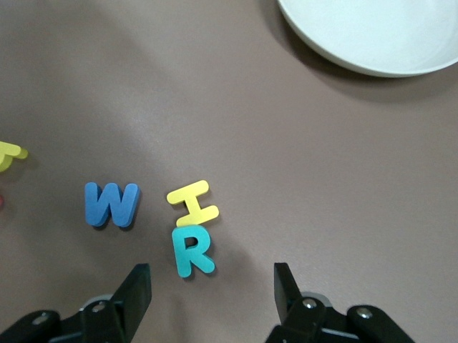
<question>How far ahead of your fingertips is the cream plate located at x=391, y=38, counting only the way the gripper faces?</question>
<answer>111 mm ahead.</answer>
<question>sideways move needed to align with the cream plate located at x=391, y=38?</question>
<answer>162 mm to the right, more or less.</answer>
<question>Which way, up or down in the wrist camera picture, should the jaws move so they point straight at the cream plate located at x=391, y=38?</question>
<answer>It has to go up to point at the cream plate located at x=391, y=38.</answer>
